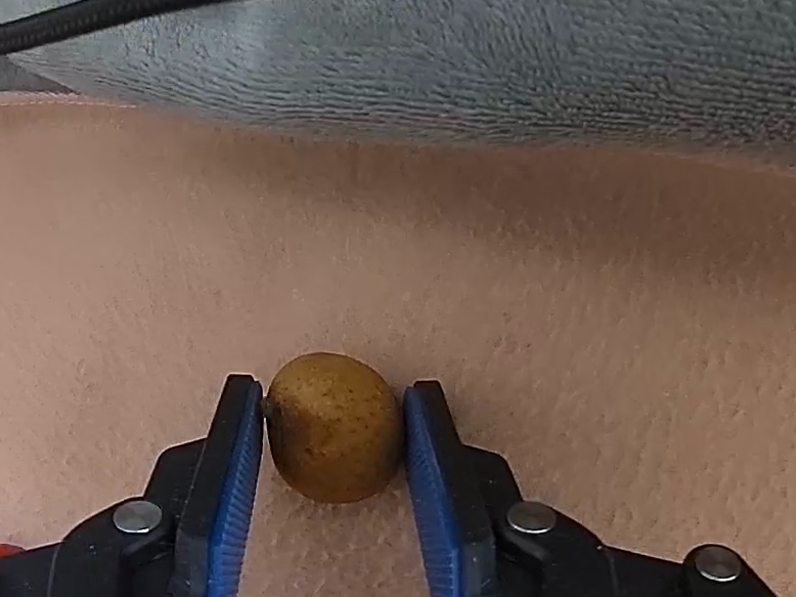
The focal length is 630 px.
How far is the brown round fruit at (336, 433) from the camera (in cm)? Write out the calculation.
Physical span ~ 2.8 cm
Opposite edges: (324, 353), (346, 501)
Apparent span = sqrt((346 - 324)**2 + (501 - 353)**2) = 150 px
Distance = focal length * physical span / apparent span = 630 * 2.8 / 150 = 11.8 cm
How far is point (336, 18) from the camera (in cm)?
9.6
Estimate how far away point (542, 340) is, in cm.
11.4
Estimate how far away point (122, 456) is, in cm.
13.6
